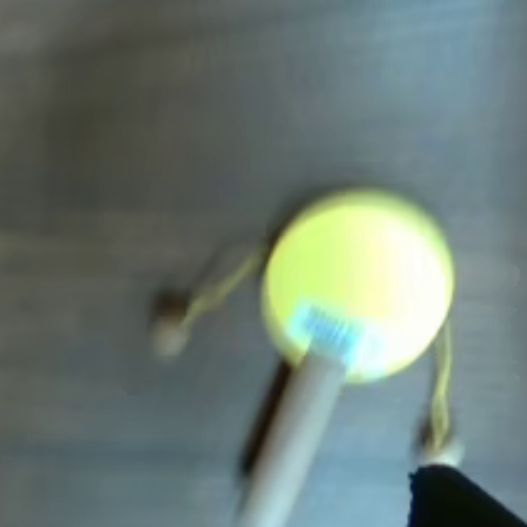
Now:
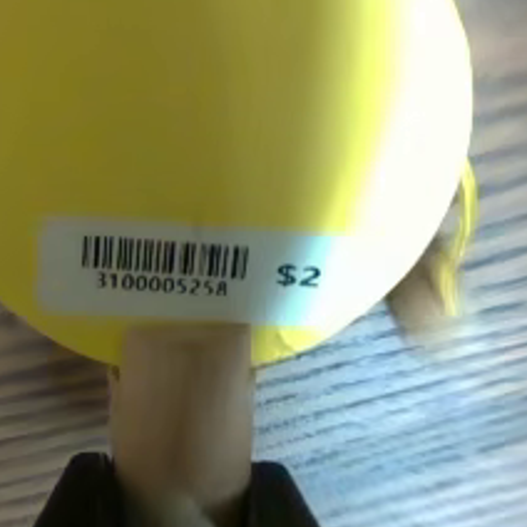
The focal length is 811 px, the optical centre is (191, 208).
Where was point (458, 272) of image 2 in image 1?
[454, 385]
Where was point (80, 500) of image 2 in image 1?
on the gripper
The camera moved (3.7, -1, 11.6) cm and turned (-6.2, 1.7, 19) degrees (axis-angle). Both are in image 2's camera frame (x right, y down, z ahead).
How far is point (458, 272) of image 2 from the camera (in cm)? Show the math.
Match in image 1: (454, 385)
Lens distortion: small
Without the rotation = (454, 385) rotated by (6.2, -1.7, -19) degrees = (453, 206)
Disparity in y = 206 - 272 = -66 px
Pixels from centre = 206 - 208 = -2 px
Depth = (focal length * move down - pixels from centre * move ahead) / disparity = (811 * (-1) - (-2) * 11.6) / (-66) = (-811 - (-23.2)) / (-66) = -787.8 / (-66) = 11.9 cm
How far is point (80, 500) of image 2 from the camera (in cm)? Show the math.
Match in image 1: it moves with the camera, so can't triangulate
Depth by eye ≈ 8.0 cm
